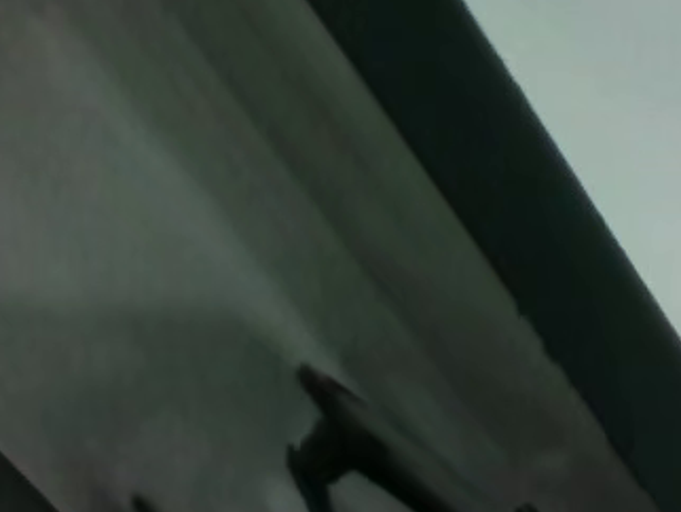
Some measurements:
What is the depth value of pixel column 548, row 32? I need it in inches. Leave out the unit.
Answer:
11.5
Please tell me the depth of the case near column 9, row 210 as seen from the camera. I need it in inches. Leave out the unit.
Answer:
7.7
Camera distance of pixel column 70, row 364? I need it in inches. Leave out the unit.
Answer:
7.8
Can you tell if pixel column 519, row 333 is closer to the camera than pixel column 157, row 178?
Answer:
yes
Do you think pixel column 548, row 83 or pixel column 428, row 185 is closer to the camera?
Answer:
pixel column 428, row 185
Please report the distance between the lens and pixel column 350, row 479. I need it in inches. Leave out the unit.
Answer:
9.0
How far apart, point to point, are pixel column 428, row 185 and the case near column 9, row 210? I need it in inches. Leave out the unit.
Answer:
2.8
